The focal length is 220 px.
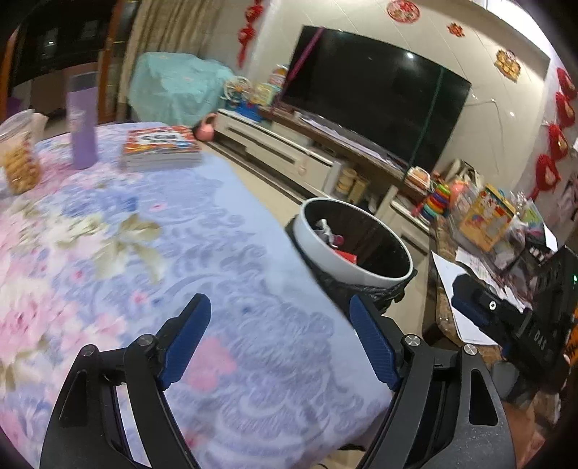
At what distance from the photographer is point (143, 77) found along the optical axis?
4.635 ft

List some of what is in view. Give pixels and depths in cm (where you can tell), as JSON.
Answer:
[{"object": "flowered tablecloth", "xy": [152, 245], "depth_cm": 23.5}, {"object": "trash bin", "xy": [364, 269]}]

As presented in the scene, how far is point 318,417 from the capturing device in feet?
0.481

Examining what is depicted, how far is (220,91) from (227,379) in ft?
6.680

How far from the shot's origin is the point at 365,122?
46.11 inches

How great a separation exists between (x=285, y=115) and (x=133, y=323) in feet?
5.033

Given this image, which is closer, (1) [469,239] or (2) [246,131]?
(1) [469,239]

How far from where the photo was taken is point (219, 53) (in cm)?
178.0

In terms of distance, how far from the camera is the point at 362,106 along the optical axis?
1.137m

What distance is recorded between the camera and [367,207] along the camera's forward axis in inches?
52.63

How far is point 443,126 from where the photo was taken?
0.861 meters

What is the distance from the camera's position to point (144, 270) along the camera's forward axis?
20.8cm

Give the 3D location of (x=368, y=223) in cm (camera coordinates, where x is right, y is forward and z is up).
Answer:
(17.4, 40.4, 2.6)

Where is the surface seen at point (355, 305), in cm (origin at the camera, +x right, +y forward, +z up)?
(3.9, 10.5, -3.4)

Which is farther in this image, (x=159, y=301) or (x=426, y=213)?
(x=426, y=213)

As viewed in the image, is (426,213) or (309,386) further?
(426,213)

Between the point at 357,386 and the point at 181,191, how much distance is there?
0.361 metres

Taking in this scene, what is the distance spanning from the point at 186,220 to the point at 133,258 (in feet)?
0.298
